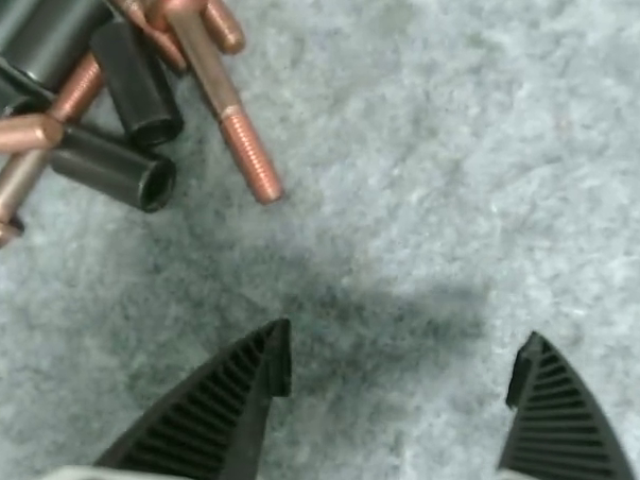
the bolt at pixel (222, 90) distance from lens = 14.6 cm
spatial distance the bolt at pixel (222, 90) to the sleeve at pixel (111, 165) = 4.0 cm
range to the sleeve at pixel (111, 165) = 14.4 cm
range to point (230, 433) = 8.9 cm
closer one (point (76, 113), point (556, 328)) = point (556, 328)
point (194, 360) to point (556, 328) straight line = 10.4 cm
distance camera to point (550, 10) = 15.0 cm
